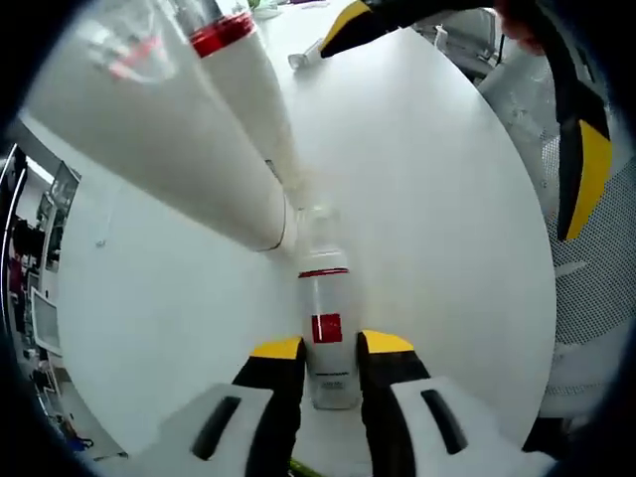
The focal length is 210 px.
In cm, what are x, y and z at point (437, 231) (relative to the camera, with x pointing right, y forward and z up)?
(8.3, 13.4, 0.6)

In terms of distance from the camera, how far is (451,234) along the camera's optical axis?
0.132 metres

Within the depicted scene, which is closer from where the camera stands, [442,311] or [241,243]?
[241,243]

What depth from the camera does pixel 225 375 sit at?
0.123 m

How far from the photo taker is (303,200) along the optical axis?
0.509 feet

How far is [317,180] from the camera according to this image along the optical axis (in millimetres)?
159

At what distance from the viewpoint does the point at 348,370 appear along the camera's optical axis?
9.1 cm

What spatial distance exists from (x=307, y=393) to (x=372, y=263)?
9.9 centimetres

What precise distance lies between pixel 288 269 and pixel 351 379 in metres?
0.082

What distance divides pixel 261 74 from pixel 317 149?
102 millimetres

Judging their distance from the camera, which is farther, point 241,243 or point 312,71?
point 312,71

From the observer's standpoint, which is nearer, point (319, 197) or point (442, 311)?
point (442, 311)

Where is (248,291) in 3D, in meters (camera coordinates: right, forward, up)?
(-0.052, 0.141, -0.038)

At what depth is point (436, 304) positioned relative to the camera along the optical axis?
0.394 ft

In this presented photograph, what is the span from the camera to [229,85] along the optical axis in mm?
64

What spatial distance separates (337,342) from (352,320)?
0.014 meters

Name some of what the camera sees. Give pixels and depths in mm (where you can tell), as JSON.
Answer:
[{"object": "mesh office chair", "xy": [581, 298]}, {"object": "small clear bottle", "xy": [328, 333]}, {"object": "white round table", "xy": [447, 248], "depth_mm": 130}]

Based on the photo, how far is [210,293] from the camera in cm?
14.4
